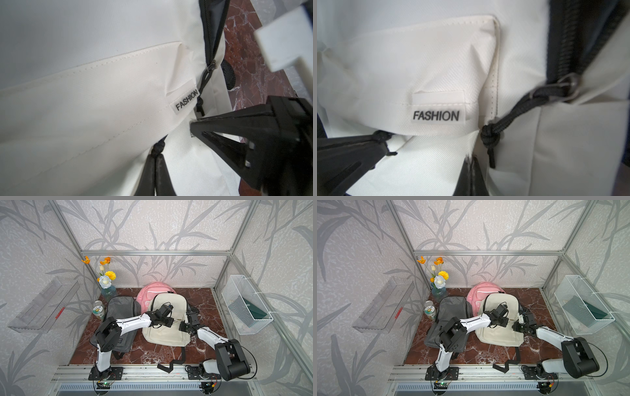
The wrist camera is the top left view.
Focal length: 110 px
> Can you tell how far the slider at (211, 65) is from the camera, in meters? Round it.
I'd estimate 0.14 meters.
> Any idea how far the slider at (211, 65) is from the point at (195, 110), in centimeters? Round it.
approx 6 centimeters
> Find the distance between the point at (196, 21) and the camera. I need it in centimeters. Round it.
13 centimeters.
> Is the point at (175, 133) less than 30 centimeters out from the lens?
yes
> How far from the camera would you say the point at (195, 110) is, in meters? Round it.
Looks like 0.14 meters.
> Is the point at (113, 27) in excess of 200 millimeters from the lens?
no
